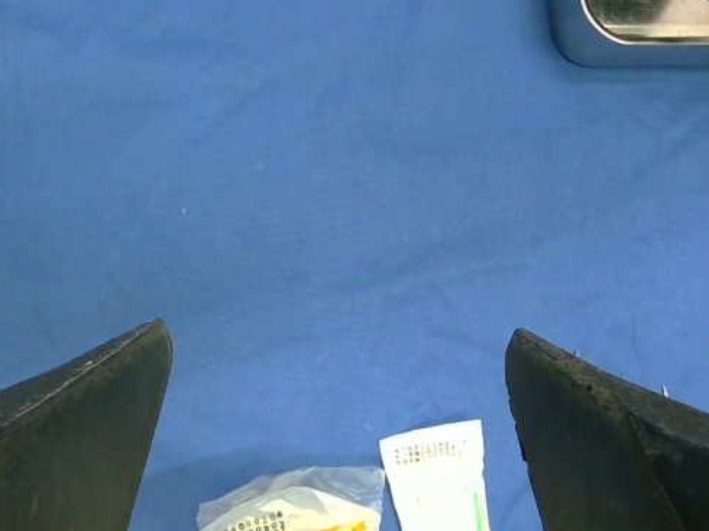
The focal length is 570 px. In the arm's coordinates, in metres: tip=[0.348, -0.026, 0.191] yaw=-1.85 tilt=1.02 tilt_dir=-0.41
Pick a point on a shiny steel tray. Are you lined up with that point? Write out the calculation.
Shiny steel tray: pixel (627, 5)
Where the gripper would land, going straight down: (276, 344)
Error right in the image ≈ 0.235 m
Error up in the image ≈ 0.232 m
Image right, in the arm's axes = (cos(yaw), sin(yaw)) = (cos(-1.85), sin(-1.85)) = (-0.276, -0.961)
Image up, in the arm's axes = (-sin(yaw), cos(yaw)) = (0.961, -0.276)
Move = error right × image right + error up × image up = 0.235 × (-0.276, -0.961) + 0.232 × (0.961, -0.276) = (0.158, -0.290) m
Target = tip + move = (0.348, -0.026) + (0.158, -0.290) = (0.506, -0.316) m
Distance to move = √(0.158² + (-0.290)²) = 0.330 m
Lined up (within 0.02 m)? 0.330 ≥ 0.02, so no
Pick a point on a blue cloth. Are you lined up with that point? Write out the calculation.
Blue cloth: pixel (311, 142)
Where the gripper would land, going straight down: (276, 344)
Error right in the image ≈ 0.018 m
Error up in the image ≈ 0.118 m
Image right, in the arm's axes = (cos(yaw), sin(yaw)) = (cos(-1.85), sin(-1.85)) = (-0.276, -0.961)
Image up, in the arm's axes = (-sin(yaw), cos(yaw)) = (0.961, -0.276)
Move = error right × image right + error up × image up = 0.018 × (-0.276, -0.961) + 0.118 × (0.961, -0.276) = (0.108, -0.050) m
Target = tip + move = (0.348, -0.026) + (0.108, -0.050) = (0.456, -0.076) m
Distance to move = √(0.108² + (-0.050)²) = 0.119 m
Lined up (within 0.02 m)? 0.119 ≥ 0.02, so no
